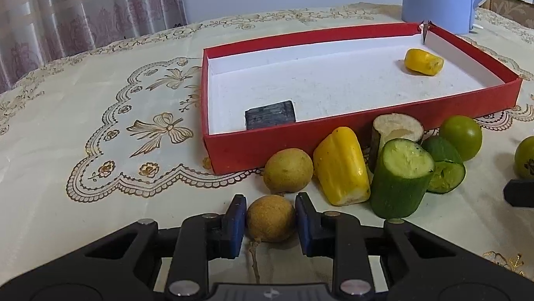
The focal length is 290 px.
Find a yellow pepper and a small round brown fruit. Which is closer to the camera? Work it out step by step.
Yellow pepper: at (341, 172), depth: about 16.3 cm
Small round brown fruit: at (272, 213), depth: about 13.8 cm
Compare the depths: 13.8 < 16.3
Closer to the camera: small round brown fruit
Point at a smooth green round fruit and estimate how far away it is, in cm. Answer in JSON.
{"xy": [460, 130], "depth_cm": 17.5}
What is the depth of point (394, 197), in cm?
14.8
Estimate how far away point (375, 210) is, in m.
0.161
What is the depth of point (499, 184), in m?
0.161
